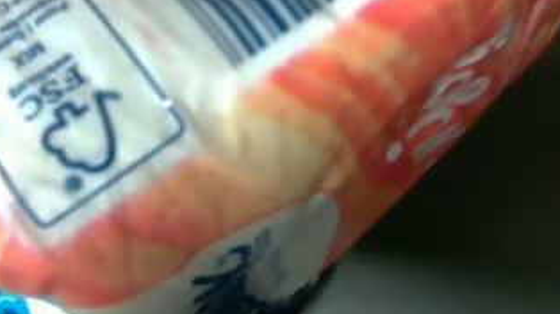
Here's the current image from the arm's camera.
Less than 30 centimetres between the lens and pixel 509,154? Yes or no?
Yes.
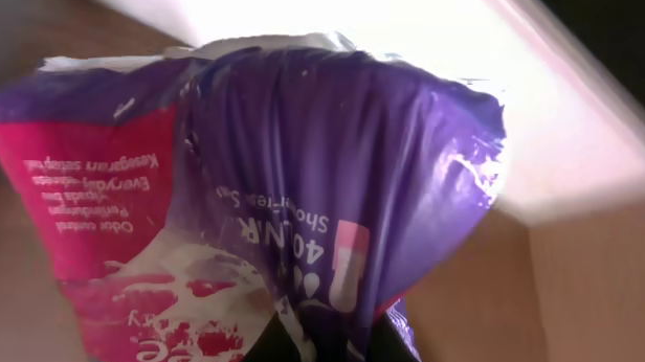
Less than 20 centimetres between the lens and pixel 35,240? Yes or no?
No.
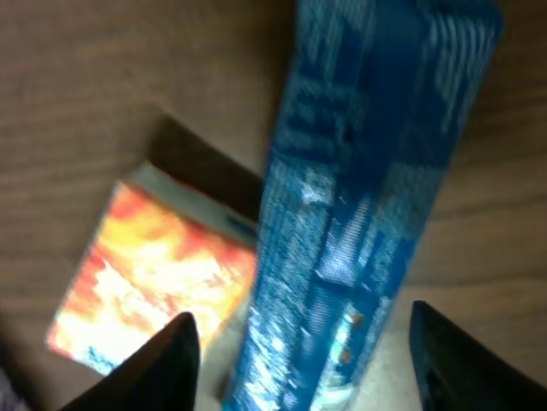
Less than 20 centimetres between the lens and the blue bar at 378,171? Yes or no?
Yes.
